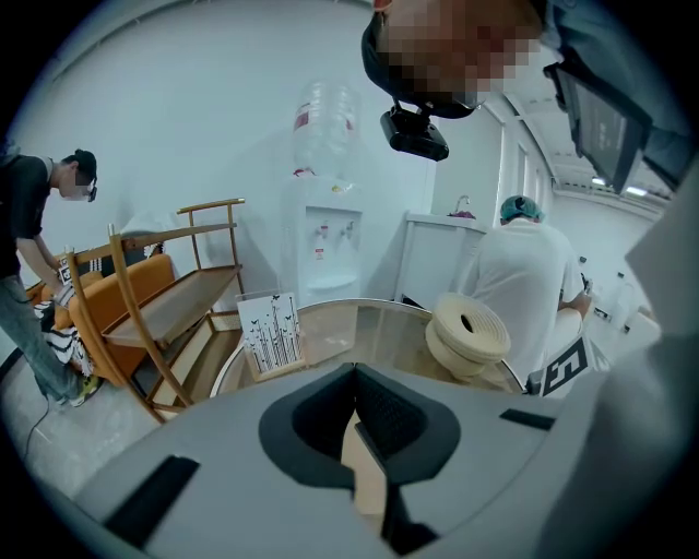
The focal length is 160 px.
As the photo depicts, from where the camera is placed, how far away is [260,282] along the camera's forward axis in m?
0.982

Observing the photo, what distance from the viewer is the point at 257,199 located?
2.679ft

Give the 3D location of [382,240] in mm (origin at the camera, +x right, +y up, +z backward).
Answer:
(230, 278, -1149)

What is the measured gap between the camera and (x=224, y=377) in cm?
21.6

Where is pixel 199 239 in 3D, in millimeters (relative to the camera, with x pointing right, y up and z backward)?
(-901, 238, -764)

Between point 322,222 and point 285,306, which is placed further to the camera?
point 322,222

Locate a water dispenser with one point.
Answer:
(327,240)

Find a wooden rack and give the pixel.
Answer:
(164,306)

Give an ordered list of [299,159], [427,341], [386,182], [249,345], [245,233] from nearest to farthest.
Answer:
[249,345] < [427,341] < [299,159] < [245,233] < [386,182]

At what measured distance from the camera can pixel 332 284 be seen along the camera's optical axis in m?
0.662

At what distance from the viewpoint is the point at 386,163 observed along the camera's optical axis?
95.4 cm

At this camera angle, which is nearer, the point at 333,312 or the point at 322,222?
the point at 333,312

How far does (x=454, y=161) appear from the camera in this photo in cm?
121.5

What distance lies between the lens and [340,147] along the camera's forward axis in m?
0.539

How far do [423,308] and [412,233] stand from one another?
545 mm

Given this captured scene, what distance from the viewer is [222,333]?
84.4 cm

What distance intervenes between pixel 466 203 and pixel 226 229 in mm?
1741

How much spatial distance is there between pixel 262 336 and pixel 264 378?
3.00 inches

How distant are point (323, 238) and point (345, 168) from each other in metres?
0.320
